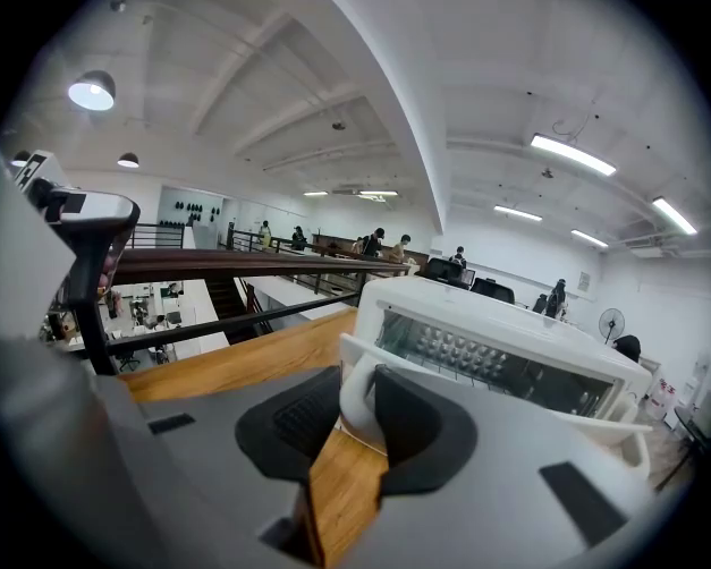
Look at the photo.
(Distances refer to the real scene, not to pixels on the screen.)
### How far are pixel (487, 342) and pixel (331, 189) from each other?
6.04 meters

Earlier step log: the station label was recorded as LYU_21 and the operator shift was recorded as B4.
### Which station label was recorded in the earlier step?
The recorded station label was LYU_21.

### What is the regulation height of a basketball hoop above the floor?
10 feet (about 3.05 metres)

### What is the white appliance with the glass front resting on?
On a wooden surface

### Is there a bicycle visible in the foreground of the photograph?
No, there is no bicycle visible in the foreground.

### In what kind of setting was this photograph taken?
It was taken on an upper level of a large indoor space with white walls and a high ceiling.

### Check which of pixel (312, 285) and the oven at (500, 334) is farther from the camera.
pixel (312, 285)

